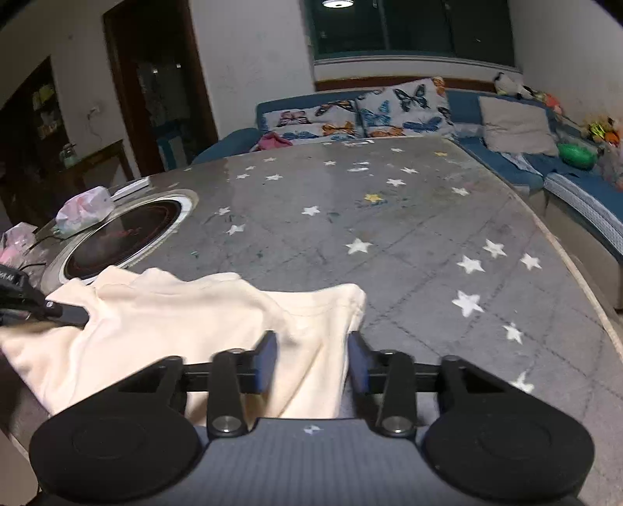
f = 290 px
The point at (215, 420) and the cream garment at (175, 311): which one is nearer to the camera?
The point at (215, 420), I think.
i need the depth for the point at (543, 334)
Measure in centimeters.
Somewhere near 14.6 centimeters.
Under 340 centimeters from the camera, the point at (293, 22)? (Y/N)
Y
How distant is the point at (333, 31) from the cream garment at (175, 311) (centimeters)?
About 281.4 centimeters, straight-line.
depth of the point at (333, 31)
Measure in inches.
76.4 inches from the camera.
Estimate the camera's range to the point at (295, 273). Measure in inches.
It's about 9.4 inches away.
